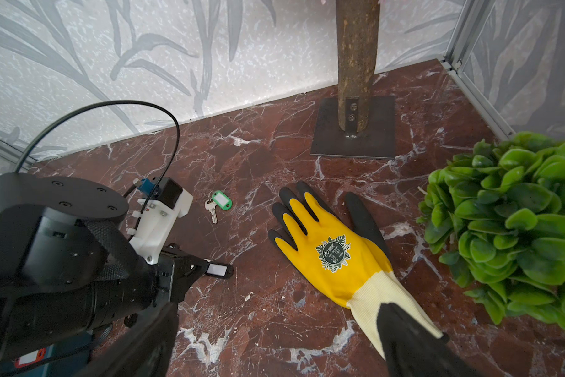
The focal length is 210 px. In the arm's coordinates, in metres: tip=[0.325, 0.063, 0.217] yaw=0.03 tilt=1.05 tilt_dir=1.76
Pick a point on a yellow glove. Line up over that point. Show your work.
Yellow glove: at (334, 248)
Spot straight below the gripper: (321, 326)
Gap right in the image ≈ 0.028 m
Gap up in the image ≈ 0.082 m
Image right, in the arm's axes = (cos(yaw), sin(yaw)) = (cos(0.03), sin(0.03)) = (1.000, 0.030)
Image up, in the arm's axes = (-sin(yaw), cos(yaw)) = (-0.030, 1.000)
Move = gap right × image right + gap up × image up = 0.028 × (1.000, 0.030) + 0.082 × (-0.030, 1.000) = (0.026, 0.083) m
Target = tip + move = (0.325, 0.063) + (0.026, 0.083) = (0.351, 0.146) m
Distance to move = √(0.026² + 0.083²) = 0.087 m
Lined up before moving (within 0.02 m)? 0.087 ≥ 0.02, so no
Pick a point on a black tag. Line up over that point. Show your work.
Black tag: at (217, 269)
Spot straight below the gripper: (321, 326)
Gap right in the image ≈ -0.147 m
Gap up in the image ≈ 0.068 m
Image right, in the arm's axes = (cos(yaw), sin(yaw)) = (cos(0.03), sin(0.03)) = (1.000, 0.030)
Image up, in the arm's axes = (-sin(yaw), cos(yaw)) = (-0.030, 1.000)
Move = gap right × image right + gap up × image up = -0.147 × (1.000, 0.030) + 0.068 × (-0.030, 1.000) = (-0.149, 0.064) m
Target = tip + move = (0.325, 0.063) + (-0.149, 0.064) = (0.176, 0.127) m
Distance to move = √((-0.149)² + 0.064²) = 0.162 m
Lined up before moving (within 0.02 m)? 0.162 ≥ 0.02, so no
